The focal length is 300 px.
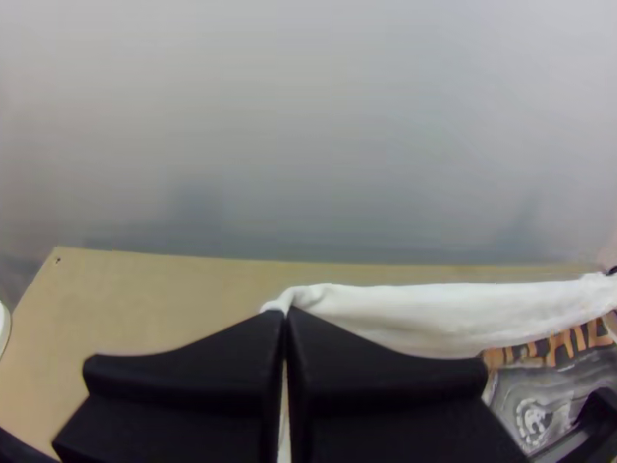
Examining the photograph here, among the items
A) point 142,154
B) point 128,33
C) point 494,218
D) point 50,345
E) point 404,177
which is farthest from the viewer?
point 494,218

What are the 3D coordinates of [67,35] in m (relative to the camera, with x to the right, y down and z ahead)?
(-0.344, -0.296, 0.248)

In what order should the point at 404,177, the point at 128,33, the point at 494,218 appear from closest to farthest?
the point at 128,33 < the point at 404,177 < the point at 494,218

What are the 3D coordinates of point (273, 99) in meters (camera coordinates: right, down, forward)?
(-0.044, -0.177, 0.367)

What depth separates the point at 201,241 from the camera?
1.559ft

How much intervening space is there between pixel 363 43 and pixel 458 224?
37.0cm

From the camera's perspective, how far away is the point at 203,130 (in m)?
0.377

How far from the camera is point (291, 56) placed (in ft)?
1.099

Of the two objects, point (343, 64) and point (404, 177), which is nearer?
point (343, 64)

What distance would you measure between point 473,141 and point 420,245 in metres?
0.218

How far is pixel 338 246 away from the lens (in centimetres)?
51.3

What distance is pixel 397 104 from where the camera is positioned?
1.266 feet

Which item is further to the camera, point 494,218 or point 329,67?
point 494,218

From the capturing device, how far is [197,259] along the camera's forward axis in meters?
0.338

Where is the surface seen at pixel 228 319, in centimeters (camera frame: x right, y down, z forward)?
(-7.8, 8.7, 27.5)

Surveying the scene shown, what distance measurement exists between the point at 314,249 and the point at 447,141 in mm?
291

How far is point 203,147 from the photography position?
0.390 metres

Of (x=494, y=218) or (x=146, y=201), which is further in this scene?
(x=494, y=218)

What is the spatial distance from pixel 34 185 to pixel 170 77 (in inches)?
13.72

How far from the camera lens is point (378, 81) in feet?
1.196

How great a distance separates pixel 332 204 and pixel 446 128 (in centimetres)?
22.5

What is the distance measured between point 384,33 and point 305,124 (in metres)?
0.175

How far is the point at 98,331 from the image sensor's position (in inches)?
8.93
